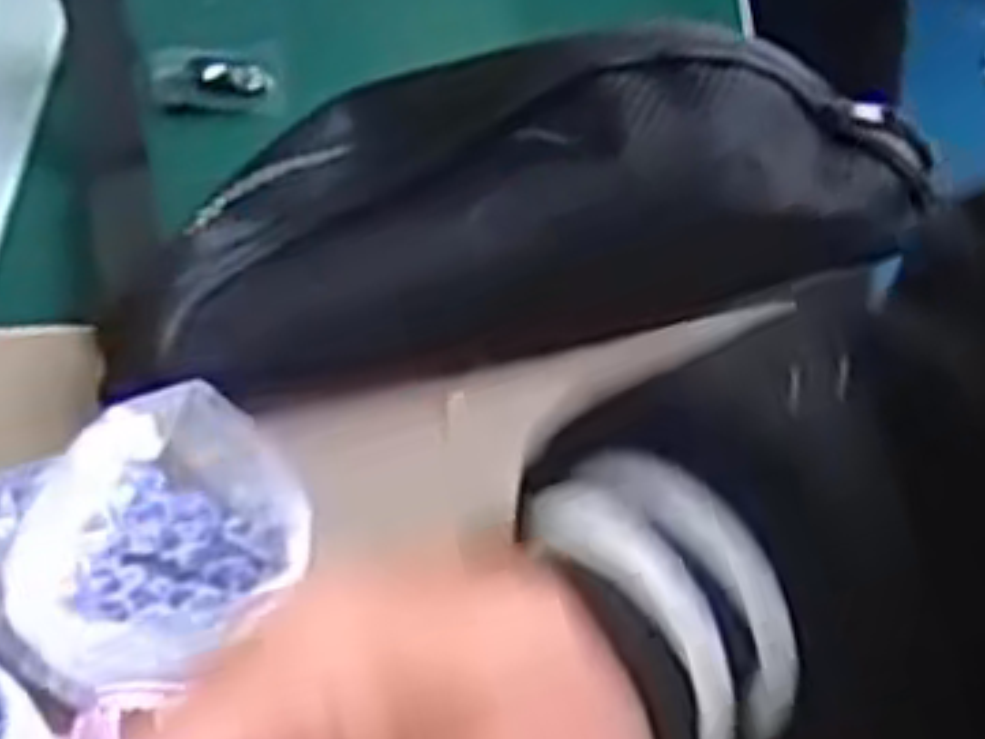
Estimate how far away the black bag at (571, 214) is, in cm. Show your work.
Edges: (115, 334), (929, 153)
True size ≈ 28.8 cm
Size in the image = √((929 - 115)² + (334 - 153)²) = 834 px
Focal length ≈ 1680 px
Depth = focal length × true size / size in the image = 1680 × 28.8 / 834 = 58.0 cm
